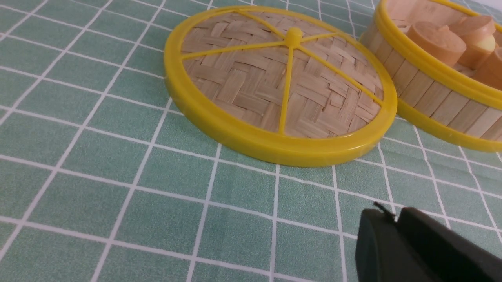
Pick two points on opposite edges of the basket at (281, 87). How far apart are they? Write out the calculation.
Real size ≈ 20.5 cm
Opposite edges: (165, 48), (391, 123)
Size in the image = √((391 − 165)² + (123 − 48)²) = 238 px
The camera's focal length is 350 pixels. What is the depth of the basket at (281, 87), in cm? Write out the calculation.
Depth = focal length × real size ÷ size in the image = 350 × 20.5 ÷ 238 = 30.1 cm
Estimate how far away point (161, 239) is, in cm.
20.5
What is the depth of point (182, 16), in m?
0.38
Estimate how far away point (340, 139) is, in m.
0.28
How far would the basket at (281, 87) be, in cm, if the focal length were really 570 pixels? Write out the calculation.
Depth = focal length × real size ÷ size in the image = 570 × 20.5 ÷ 238 = 49.1 cm
